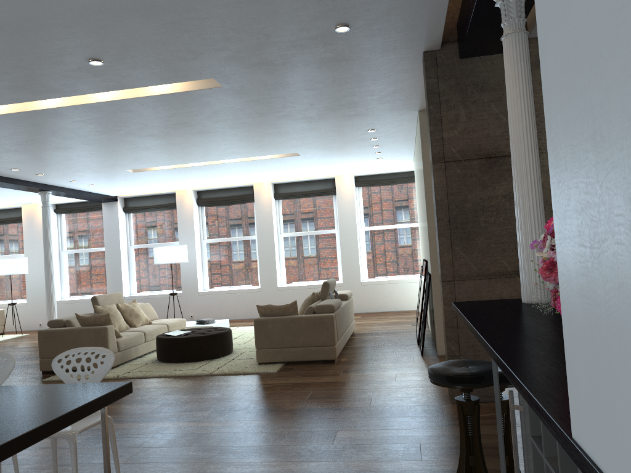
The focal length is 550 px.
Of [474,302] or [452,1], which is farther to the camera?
[452,1]

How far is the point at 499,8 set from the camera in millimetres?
3683

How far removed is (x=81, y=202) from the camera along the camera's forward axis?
13189 mm

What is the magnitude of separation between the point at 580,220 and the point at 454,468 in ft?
9.01

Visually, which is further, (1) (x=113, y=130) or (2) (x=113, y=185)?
(2) (x=113, y=185)

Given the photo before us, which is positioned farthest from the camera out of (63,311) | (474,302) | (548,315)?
(63,311)

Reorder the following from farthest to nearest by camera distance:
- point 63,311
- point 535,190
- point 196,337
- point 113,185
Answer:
point 63,311, point 113,185, point 196,337, point 535,190

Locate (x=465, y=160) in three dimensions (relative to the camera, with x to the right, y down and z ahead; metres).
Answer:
(1.26, -0.64, 4.61)

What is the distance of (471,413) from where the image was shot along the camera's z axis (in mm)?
2780

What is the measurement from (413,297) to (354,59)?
7.59 m

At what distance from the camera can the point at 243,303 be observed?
12.2 m

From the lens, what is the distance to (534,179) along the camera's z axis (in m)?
3.33

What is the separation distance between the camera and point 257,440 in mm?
4003

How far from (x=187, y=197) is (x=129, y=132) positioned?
5728mm

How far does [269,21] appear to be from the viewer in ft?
12.7

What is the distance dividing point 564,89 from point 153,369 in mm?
6800

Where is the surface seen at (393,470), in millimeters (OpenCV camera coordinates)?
(468, 1404, 3282)

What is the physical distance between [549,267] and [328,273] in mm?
10495

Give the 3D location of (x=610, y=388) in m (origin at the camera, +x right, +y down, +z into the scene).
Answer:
(0.45, 0.23, 0.83)

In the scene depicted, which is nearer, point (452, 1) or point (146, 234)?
point (452, 1)

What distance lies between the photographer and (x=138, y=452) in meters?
3.91

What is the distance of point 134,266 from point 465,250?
10.1 metres

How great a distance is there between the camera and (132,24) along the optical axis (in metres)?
3.76
